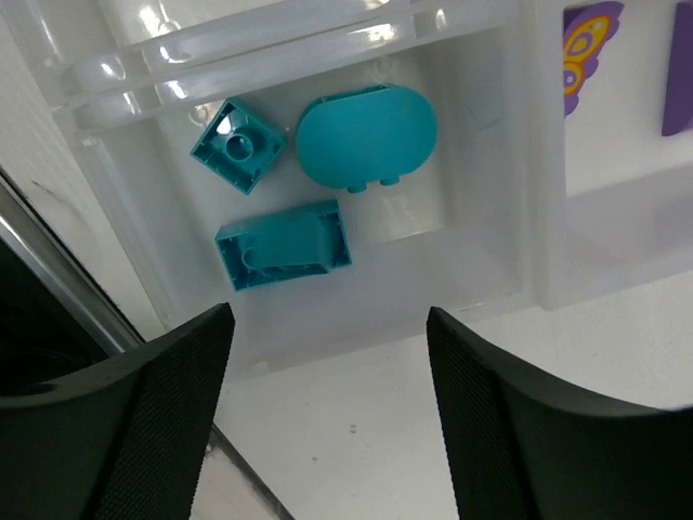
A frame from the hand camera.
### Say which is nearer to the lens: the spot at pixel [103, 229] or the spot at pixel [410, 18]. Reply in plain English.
When the spot at pixel [103, 229] and the spot at pixel [410, 18] are compared by distance to the camera, the closer is the spot at pixel [410, 18].

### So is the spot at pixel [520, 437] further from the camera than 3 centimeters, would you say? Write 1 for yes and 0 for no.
1

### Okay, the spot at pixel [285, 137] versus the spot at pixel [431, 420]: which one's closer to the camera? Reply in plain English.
Between the spot at pixel [285, 137] and the spot at pixel [431, 420], the lens is nearest to the spot at pixel [285, 137].

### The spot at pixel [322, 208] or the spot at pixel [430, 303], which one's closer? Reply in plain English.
For the spot at pixel [430, 303] versus the spot at pixel [322, 208], closer to the camera is the spot at pixel [430, 303].

